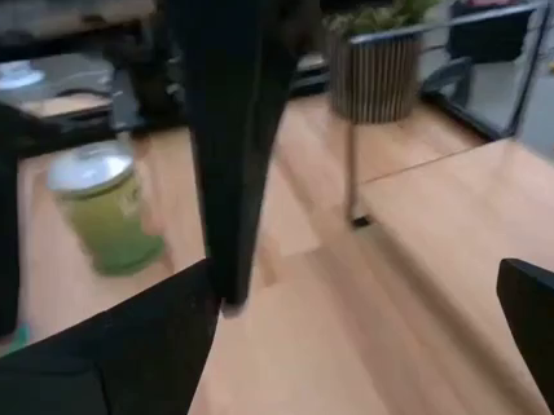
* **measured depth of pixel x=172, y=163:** 52.8cm
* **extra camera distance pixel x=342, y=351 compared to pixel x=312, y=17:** 21.0cm
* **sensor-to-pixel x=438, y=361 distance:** 29.1cm
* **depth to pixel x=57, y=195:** 33.9cm
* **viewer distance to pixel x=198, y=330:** 9.3cm
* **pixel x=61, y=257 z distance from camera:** 41.9cm
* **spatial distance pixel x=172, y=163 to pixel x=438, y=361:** 37.6cm
